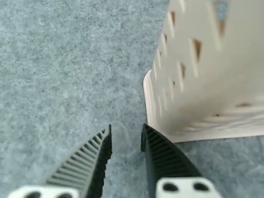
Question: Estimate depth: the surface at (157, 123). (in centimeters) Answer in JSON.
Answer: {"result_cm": 13.7}

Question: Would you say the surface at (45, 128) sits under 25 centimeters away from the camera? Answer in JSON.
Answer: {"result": true}

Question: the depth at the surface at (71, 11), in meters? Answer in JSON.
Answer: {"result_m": 0.183}

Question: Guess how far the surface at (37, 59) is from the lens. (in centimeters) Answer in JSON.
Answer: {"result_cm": 17.2}

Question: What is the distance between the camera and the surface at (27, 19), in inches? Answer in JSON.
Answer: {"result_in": 7.2}

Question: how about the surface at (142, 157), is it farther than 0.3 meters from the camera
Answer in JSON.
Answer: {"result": false}

